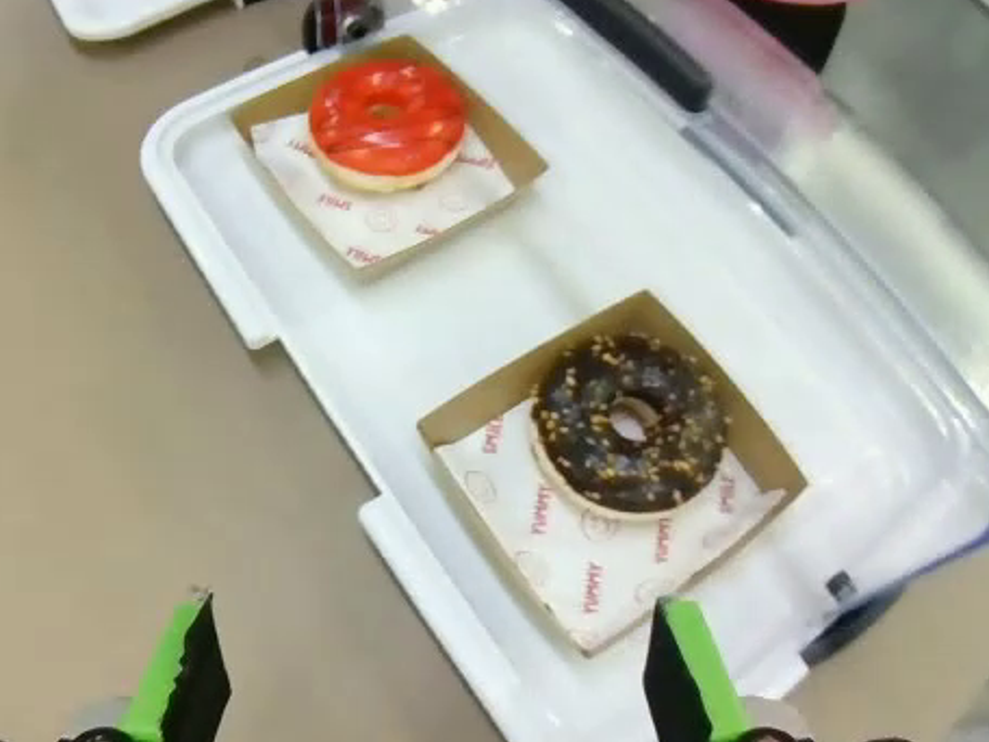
(1) What's the chocolate donut at x=621, y=476's width?
Solution: Probably around 9.0 cm.
(2) Please give distance of the red-glazed donut at x=384, y=118 from the chocolate donut at x=621, y=476.
Solution: Roughly 25.1 cm in a straight line.
(3) Any idea how wide the red-glazed donut at x=384, y=118 is?
Solution: My estimate is 8.8 cm.
